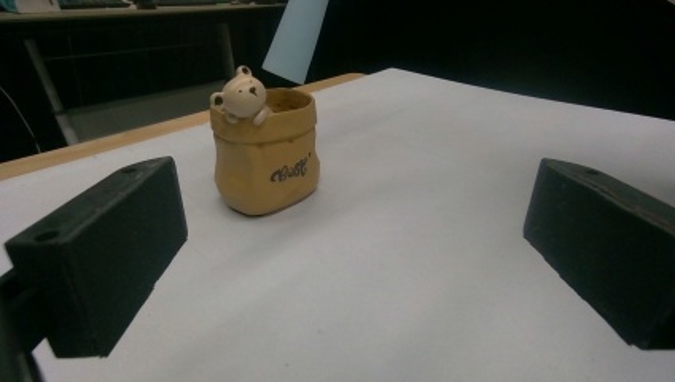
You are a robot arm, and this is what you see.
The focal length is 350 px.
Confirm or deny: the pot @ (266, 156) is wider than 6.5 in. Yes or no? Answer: No
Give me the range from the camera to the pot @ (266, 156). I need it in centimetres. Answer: 24.0
